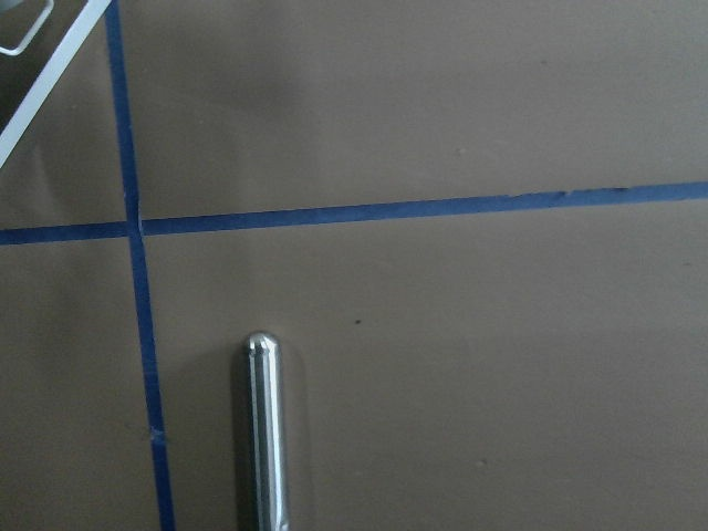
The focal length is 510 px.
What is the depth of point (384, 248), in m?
0.317
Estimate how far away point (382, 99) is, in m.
0.311
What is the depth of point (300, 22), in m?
0.311
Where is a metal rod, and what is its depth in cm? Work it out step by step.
Location: (263, 349)
Opposite edges: (252, 432), (282, 431)
Size in the image = sqrt((282 - 252)^2 + (432 - 431)^2) = 30 px
Actual size ≈ 1.8 cm
Distance = focal length * actual size / size in the image = 510 * 1.8 / 30 = 30.6 cm
